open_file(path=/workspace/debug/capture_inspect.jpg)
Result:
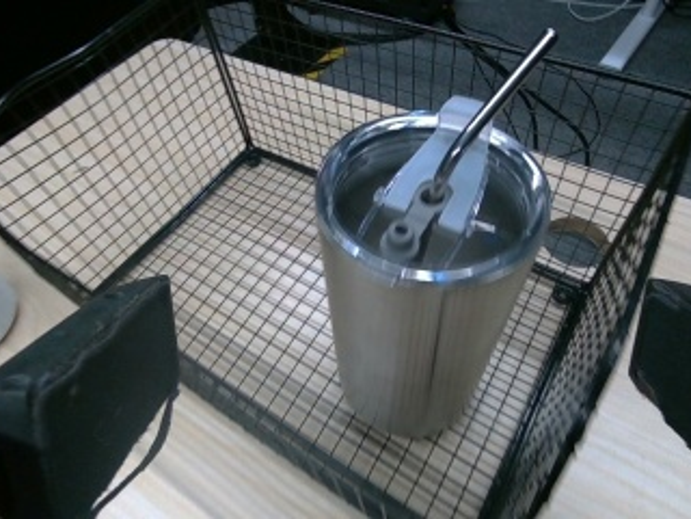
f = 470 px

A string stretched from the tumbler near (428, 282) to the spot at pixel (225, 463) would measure 20.7 cm.
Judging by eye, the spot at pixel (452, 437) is 28.2 cm from the camera.
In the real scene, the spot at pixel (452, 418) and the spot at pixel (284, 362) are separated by 12.0 cm, point to point.
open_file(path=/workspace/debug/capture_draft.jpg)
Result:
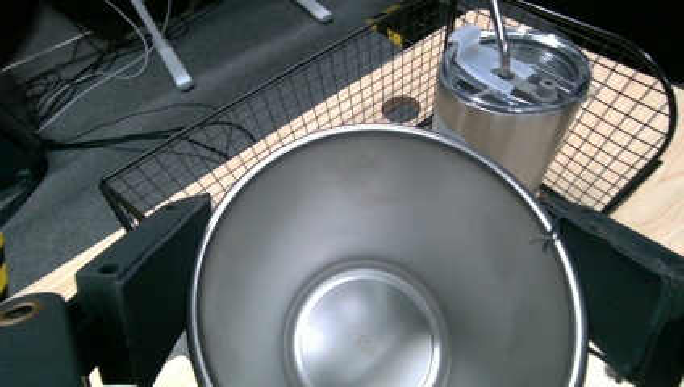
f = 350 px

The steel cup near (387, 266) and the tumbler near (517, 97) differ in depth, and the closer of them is the steel cup.
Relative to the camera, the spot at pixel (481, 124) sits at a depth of 20.6 cm.
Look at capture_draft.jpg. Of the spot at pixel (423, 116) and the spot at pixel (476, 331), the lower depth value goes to the spot at pixel (476, 331).
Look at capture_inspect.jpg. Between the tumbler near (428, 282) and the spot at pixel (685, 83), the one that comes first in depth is the tumbler near (428, 282).
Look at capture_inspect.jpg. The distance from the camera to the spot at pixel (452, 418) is 26.5 cm.
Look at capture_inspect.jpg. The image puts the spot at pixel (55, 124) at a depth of 51.5 cm.
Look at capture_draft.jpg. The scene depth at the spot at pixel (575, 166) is 37.0 cm.
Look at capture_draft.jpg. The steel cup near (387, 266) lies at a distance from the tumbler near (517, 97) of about 14.7 cm.
